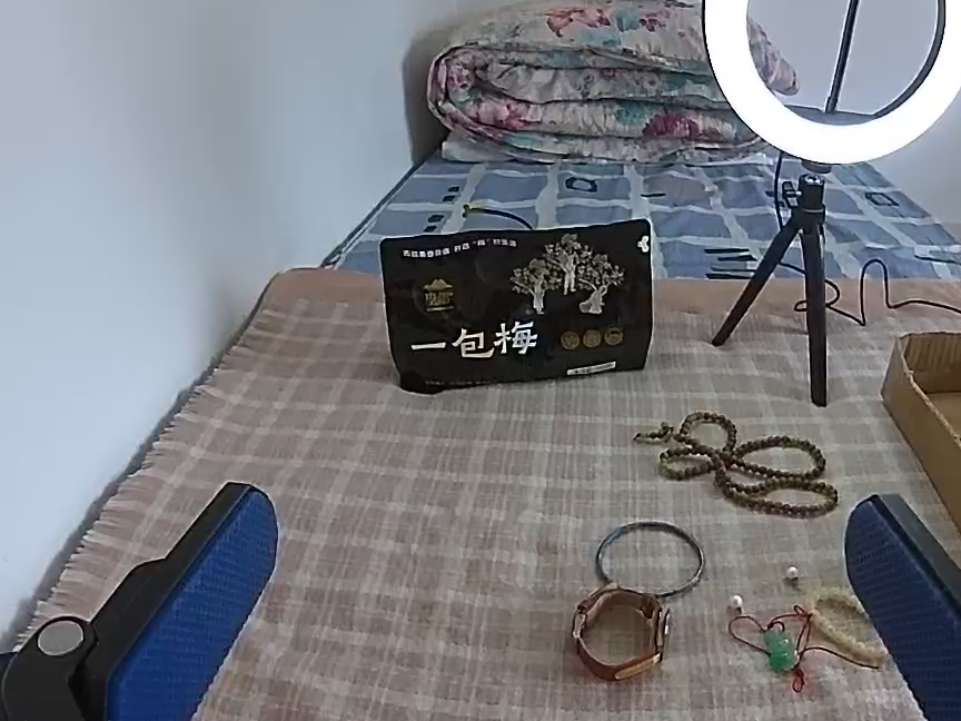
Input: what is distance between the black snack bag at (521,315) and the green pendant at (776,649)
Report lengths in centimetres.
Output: Approximately 35.5 centimetres.
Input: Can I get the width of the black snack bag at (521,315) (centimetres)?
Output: Approximately 13.9 centimetres.
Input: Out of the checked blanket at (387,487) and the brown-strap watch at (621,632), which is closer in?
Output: The brown-strap watch.
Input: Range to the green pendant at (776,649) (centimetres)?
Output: Approximately 35.4 centimetres.
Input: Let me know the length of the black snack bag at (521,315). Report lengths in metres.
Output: Approximately 0.238 metres.
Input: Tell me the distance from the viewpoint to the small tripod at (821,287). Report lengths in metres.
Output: Approximately 0.596 metres.
